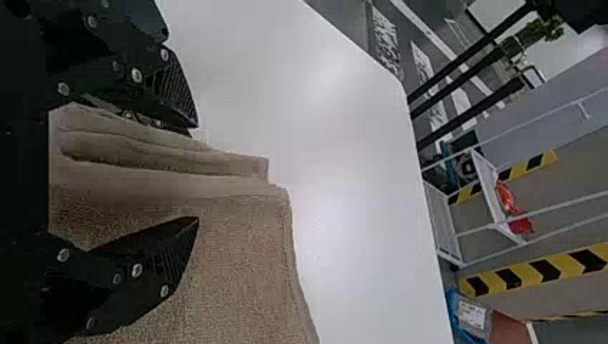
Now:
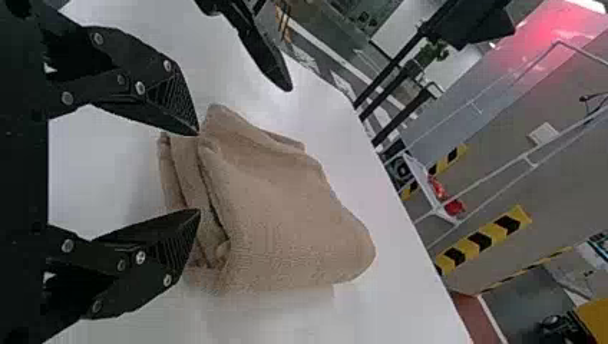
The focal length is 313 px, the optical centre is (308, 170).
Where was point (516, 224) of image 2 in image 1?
[600, 263]
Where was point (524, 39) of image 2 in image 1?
out of view
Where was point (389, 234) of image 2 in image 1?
[398, 305]
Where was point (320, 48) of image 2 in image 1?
[404, 13]
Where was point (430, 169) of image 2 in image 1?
[502, 174]
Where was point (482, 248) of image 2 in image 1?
[546, 279]
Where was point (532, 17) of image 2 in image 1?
out of view
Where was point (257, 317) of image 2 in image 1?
out of view
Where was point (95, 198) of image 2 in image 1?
out of view
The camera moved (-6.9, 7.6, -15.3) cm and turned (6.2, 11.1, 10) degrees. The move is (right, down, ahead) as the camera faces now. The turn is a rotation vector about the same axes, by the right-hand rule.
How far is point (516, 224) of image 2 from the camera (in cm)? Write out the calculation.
Same point in image 1: (600, 263)
Lens distortion: small
Corrected for the turn = (600, 263) rotated by (-6.2, -11.1, -10) degrees = (521, 243)
Parallax in y = 243 - 224 = 19 px
Pixels from centre = 243 - 170 = 73 px
Depth = (focal length × move down - pixels from centre × move ahead) / parallax = (313 × 7.6 - 73 × (-15.3)) / 19 = (2378.8 - (-1116.9)) / 19 = 3495.7 / 19 = 184.0 cm
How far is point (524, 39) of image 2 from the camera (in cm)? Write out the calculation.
Same point in image 1: out of view, so can't triangulate
Depth ≈ 232.6 cm
